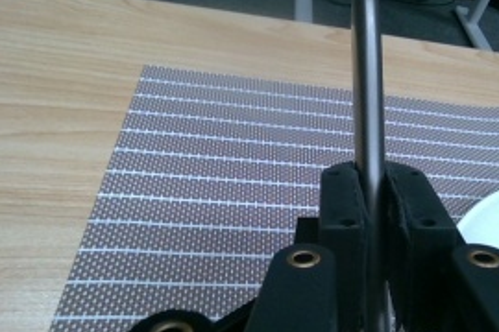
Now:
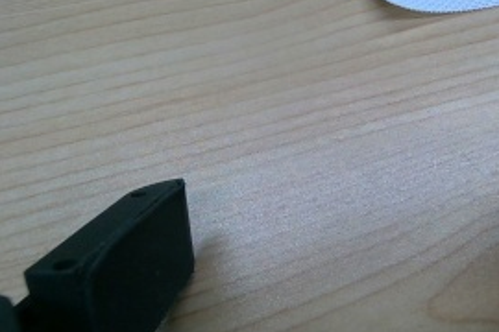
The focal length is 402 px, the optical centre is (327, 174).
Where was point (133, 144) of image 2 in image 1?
out of view
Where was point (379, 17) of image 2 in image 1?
out of view
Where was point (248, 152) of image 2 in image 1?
out of view
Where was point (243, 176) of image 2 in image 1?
out of view
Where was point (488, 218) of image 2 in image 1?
out of view
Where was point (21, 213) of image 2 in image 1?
out of view
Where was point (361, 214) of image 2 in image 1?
out of view
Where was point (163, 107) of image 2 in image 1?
out of view
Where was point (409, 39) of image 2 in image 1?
out of view
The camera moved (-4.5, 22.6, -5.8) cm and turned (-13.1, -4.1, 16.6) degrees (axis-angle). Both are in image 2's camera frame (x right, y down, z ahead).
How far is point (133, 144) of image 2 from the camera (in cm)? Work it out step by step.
Match in image 1: out of view, so can't triangulate
Estimated depth ≈ 11.4 cm
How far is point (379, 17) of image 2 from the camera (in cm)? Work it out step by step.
Match in image 1: out of view, so can't triangulate
Estimated depth ≈ 13.8 cm
